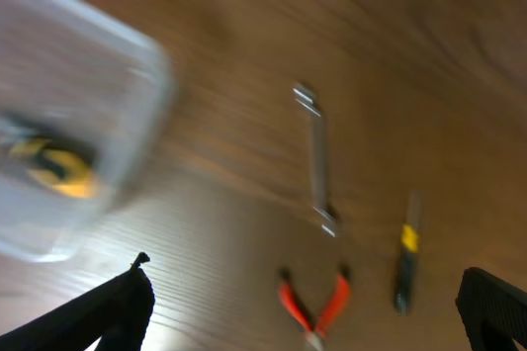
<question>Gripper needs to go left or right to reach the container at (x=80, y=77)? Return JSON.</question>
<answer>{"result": "left"}</answer>
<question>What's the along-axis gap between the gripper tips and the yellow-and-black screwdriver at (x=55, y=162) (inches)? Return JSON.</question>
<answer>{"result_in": 8.3}</answer>
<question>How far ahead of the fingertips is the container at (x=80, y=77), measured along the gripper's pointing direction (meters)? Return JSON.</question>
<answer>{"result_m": 0.255}</answer>
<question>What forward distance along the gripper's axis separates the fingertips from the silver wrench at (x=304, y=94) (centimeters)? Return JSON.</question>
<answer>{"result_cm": 28.6}</answer>
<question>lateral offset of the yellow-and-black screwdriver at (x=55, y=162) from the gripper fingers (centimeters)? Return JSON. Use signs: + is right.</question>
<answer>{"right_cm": -23.9}</answer>
